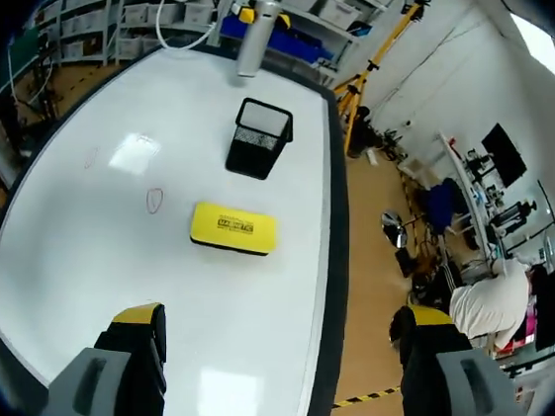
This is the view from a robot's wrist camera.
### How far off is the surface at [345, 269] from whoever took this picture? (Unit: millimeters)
About 321 mm

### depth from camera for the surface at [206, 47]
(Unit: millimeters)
About 538 mm

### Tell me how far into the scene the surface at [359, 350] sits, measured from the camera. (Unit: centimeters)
About 102.6 cm

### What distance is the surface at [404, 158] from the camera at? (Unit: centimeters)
About 245.4 cm

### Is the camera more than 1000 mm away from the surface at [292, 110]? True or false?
False

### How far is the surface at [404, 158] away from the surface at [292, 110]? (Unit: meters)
About 2.644 m

